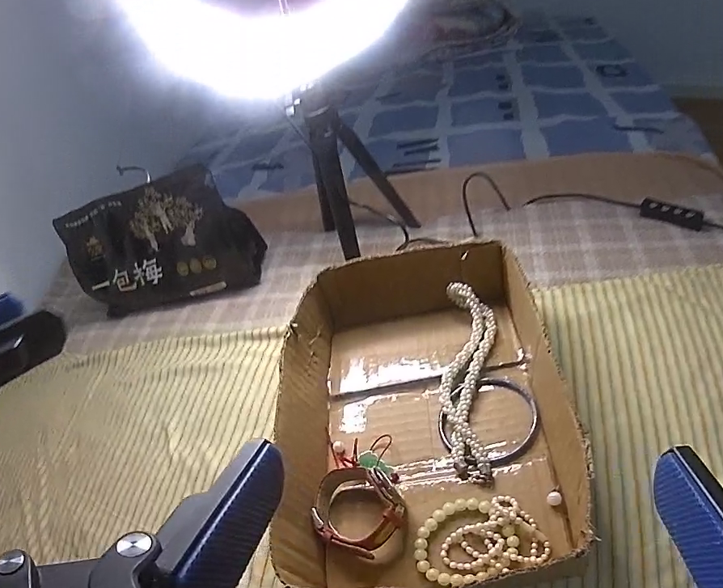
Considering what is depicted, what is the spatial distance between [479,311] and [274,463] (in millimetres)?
298

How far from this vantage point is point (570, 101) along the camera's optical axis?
0.766m

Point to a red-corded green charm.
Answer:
(372, 460)

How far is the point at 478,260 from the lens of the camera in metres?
0.395

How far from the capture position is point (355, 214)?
0.598m

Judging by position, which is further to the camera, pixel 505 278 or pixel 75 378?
pixel 75 378

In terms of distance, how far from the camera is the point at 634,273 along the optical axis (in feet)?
1.309

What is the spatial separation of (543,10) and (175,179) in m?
1.415

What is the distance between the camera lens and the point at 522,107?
78.1cm

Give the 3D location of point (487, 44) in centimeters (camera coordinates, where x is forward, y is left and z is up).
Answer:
(104.9, -27.4, 59.7)

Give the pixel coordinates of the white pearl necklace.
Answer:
(471, 365)

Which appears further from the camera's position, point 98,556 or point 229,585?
point 98,556

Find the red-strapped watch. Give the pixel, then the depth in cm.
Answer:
[355, 510], 30.5 cm

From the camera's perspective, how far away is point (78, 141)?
0.762 meters

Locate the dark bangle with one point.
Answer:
(528, 417)

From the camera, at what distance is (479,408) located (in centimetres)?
34.1

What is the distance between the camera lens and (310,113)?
44.4 cm

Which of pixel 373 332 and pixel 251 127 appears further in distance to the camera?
pixel 251 127

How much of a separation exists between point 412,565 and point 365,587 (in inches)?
1.27

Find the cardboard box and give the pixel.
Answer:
(298,380)

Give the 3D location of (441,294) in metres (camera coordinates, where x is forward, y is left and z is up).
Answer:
(0.418, -0.067, -0.001)

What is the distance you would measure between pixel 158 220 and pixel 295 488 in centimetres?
34.0
